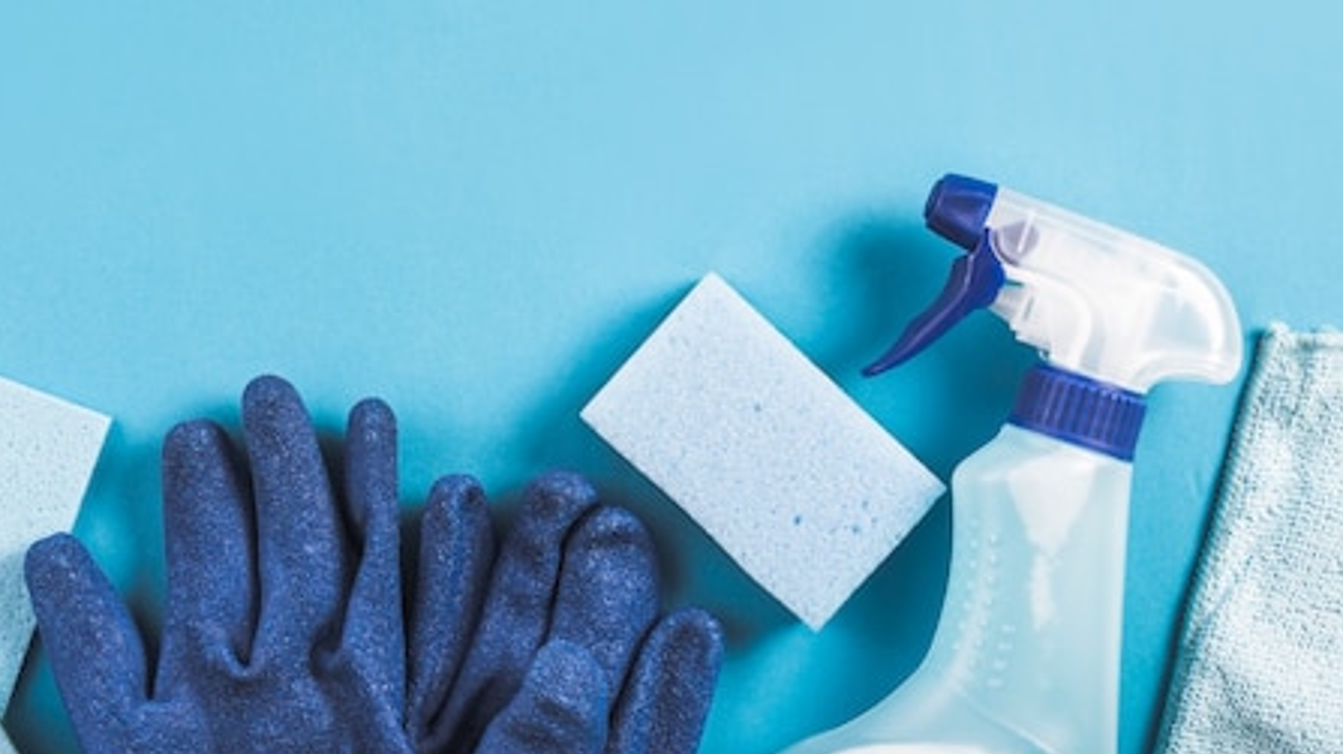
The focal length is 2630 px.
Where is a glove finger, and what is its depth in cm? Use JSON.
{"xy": [377, 551], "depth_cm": 75.4}
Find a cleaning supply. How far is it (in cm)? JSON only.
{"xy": [764, 452], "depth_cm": 75.1}
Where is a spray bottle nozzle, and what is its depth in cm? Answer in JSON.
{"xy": [1074, 292], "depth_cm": 73.1}
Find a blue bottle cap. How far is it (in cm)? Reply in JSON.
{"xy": [1080, 410], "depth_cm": 72.7}
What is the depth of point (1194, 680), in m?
0.76
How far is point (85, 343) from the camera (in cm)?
77.9
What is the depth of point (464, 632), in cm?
76.6
